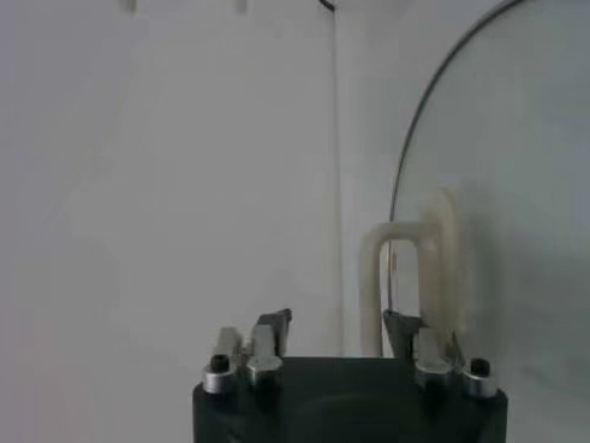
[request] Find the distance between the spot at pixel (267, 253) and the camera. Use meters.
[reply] 0.539 meters
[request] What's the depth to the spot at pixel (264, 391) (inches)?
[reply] 5.9 inches
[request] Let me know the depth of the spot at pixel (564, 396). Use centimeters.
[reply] 16.8 centimeters
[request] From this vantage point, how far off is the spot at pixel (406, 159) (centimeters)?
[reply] 30.6 centimeters
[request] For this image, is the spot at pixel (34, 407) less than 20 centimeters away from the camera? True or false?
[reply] false
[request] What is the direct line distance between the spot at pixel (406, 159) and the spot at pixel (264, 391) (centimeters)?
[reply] 21.6 centimeters
